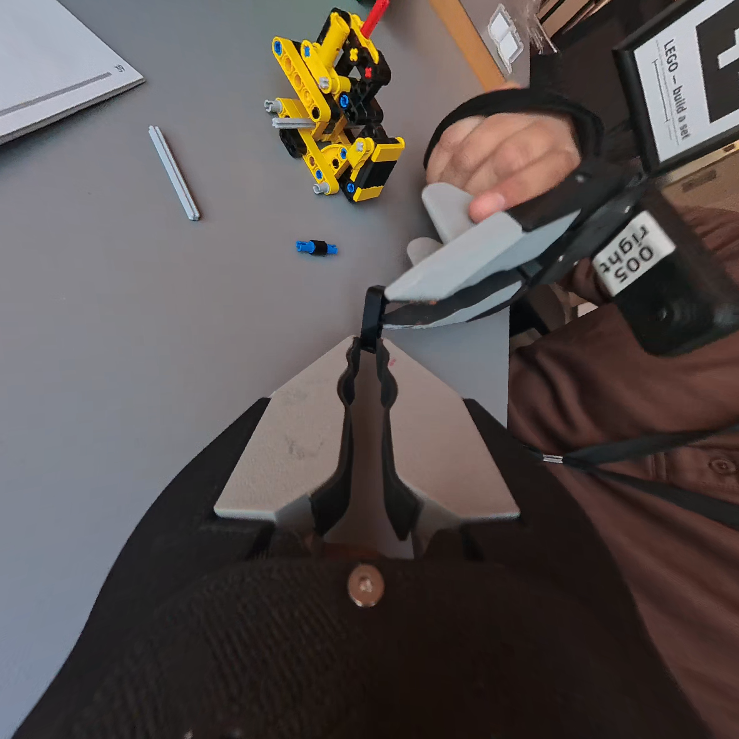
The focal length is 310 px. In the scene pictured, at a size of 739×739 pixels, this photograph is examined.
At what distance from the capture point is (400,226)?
22.8 cm

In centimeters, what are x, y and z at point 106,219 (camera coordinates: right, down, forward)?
(-9.5, -5.4, 11.1)

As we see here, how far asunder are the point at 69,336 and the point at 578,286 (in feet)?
1.501

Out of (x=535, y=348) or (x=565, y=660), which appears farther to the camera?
(x=535, y=348)

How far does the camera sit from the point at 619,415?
0.902ft

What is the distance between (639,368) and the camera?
27.7 cm

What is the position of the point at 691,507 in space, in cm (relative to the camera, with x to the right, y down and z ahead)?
(22.5, 9.6, 21.7)

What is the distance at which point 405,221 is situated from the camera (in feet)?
0.768

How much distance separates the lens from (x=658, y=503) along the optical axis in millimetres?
232

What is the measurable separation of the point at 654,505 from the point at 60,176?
38.1cm

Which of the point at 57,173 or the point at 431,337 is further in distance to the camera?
the point at 431,337

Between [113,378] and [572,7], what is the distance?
5.020 meters

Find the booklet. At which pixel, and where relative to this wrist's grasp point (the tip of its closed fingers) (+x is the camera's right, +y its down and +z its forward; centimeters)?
(60,72), offset (-11.0, -9.1, -4.1)

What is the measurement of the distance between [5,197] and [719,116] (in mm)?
916

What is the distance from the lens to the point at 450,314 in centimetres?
16.4

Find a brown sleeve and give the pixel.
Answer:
[619,420]

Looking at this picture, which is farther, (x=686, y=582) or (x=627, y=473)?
(x=627, y=473)

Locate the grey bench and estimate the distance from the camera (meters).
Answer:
(100, 320), 0.103 meters

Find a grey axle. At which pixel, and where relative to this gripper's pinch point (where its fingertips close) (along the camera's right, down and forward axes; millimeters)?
[174,172], offset (-80, -66, -25)

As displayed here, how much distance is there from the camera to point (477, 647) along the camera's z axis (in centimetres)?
4.3

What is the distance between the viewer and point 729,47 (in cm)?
47.8
